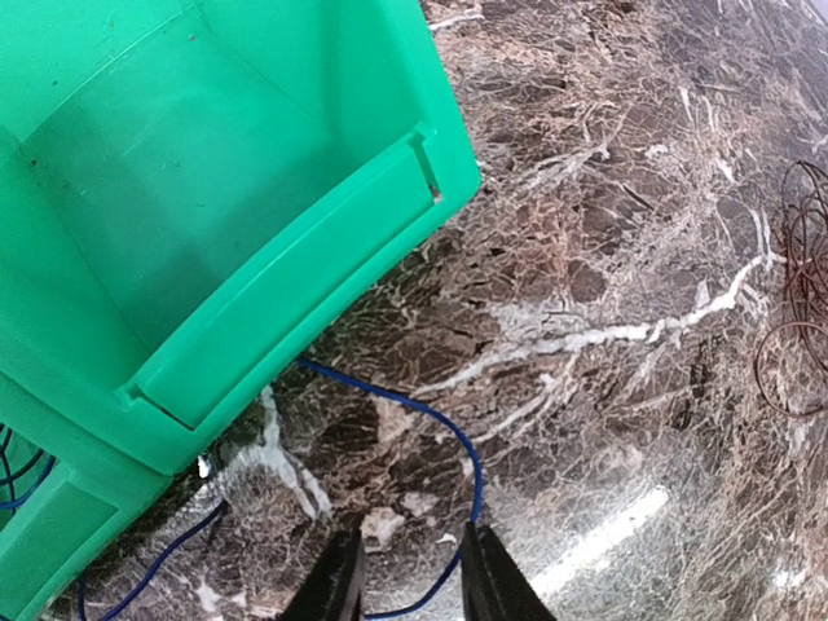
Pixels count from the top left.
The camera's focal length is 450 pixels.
- sensor-to-green three-part bin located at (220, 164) distance (cm): 14.8
- fingertip-to-green three-part bin lateral offset (cm; positive means right): -7.0
- wrist frame vert delta from the gripper axis to the green three-part bin (cm; positive means up): 7.6
